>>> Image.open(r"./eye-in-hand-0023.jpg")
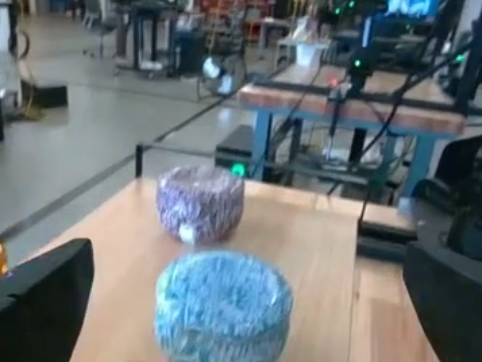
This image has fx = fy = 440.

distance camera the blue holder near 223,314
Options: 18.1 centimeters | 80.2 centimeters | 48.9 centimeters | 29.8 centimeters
18.1 centimeters
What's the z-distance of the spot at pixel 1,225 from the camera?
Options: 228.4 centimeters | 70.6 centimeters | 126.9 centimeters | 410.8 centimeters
228.4 centimeters
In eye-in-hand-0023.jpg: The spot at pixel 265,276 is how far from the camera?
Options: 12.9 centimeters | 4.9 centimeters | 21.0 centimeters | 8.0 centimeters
21.0 centimeters
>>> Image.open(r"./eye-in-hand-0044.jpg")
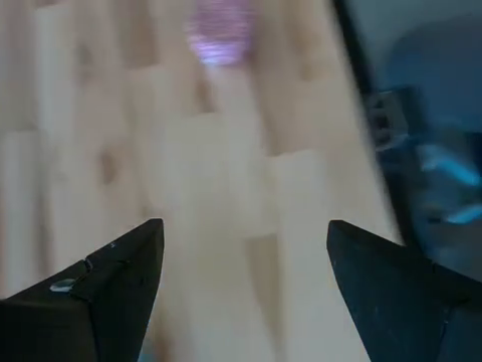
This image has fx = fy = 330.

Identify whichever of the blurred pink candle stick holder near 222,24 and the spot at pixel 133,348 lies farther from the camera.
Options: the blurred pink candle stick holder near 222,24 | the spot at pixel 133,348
the blurred pink candle stick holder near 222,24
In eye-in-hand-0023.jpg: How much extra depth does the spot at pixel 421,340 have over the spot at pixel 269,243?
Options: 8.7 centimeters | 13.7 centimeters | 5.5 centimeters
13.7 centimeters
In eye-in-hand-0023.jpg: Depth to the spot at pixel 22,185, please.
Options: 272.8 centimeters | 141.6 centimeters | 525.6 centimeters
272.8 centimeters
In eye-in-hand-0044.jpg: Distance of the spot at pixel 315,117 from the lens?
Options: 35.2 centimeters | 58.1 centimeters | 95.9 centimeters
35.2 centimeters
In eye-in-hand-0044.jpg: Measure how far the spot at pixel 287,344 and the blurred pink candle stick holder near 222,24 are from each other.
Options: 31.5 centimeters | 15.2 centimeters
31.5 centimeters
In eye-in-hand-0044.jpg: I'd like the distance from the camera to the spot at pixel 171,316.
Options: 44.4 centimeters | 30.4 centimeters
30.4 centimeters
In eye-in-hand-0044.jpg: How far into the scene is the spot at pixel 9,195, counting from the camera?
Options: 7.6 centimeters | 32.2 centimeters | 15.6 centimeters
32.2 centimeters
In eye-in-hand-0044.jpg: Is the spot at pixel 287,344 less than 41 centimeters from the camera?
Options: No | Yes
Yes
